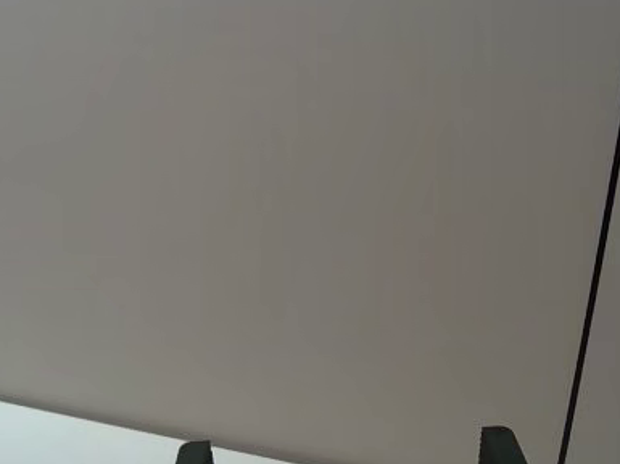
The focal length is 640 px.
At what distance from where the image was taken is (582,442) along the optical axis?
0.435 m

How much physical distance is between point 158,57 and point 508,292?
0.987ft

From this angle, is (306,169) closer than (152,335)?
Yes

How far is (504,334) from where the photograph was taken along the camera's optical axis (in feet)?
1.438

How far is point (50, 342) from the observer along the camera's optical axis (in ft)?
1.796

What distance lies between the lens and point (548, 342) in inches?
16.97

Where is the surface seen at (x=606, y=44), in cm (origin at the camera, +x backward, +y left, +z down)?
(-39.3, -18.3, -11.6)

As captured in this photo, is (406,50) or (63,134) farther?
(63,134)

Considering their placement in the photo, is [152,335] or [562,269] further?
[152,335]

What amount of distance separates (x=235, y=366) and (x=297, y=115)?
0.201 meters

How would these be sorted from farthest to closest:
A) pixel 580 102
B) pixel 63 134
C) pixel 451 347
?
pixel 63 134 → pixel 451 347 → pixel 580 102

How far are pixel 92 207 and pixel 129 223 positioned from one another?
3.4cm

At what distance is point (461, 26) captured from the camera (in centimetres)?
41.5

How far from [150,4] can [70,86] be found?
9.1cm

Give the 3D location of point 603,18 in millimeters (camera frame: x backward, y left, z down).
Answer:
(-392, -180, -130)

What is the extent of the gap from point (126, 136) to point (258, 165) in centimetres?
10.7

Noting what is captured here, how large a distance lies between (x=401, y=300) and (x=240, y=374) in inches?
5.73

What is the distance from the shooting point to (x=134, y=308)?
518 millimetres

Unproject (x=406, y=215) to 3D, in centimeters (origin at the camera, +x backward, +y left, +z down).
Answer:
(-44.4, -6.8, -1.1)

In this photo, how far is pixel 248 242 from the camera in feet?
1.574

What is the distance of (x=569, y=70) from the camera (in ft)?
1.316

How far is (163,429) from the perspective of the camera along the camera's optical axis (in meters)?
0.530

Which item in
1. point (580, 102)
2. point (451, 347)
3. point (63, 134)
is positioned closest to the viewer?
point (580, 102)
